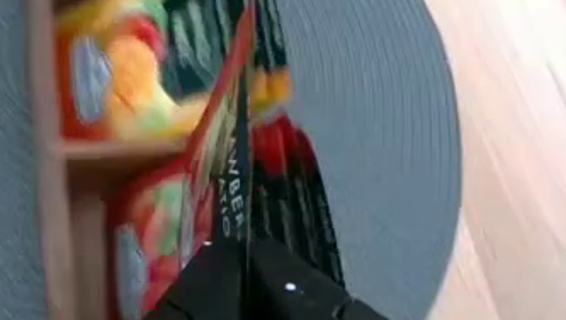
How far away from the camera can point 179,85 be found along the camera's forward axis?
18.9 centimetres

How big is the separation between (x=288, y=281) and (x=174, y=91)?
0.392ft

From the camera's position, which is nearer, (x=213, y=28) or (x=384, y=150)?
(x=213, y=28)

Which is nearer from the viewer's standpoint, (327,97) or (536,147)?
(327,97)

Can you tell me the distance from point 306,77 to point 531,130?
0.135m

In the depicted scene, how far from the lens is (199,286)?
0.259 ft

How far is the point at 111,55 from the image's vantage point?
191 millimetres

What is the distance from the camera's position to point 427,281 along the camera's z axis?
0.272 meters

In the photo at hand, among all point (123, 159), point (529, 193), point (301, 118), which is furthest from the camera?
point (529, 193)

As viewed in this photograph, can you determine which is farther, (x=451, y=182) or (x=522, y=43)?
(x=522, y=43)

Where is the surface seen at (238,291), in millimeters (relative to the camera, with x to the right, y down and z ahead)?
(-7, 19, 79)

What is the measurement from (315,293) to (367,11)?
257 millimetres

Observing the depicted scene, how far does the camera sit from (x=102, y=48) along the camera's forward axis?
19.2 centimetres

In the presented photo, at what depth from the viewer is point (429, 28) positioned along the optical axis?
0.327m

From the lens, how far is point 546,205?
318 mm

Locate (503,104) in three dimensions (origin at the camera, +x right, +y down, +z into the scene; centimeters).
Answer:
(11.9, -3.1, 33.1)

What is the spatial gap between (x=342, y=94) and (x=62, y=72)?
14.6 cm

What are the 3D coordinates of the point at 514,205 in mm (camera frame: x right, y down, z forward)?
(116, 23, 310)

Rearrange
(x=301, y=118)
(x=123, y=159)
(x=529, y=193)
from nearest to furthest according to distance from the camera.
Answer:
(x=123, y=159)
(x=301, y=118)
(x=529, y=193)

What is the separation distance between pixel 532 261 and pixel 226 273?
0.839 feet

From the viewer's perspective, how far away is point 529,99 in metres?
0.340

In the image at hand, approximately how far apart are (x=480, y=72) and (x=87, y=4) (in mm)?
224

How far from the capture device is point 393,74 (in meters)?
0.305
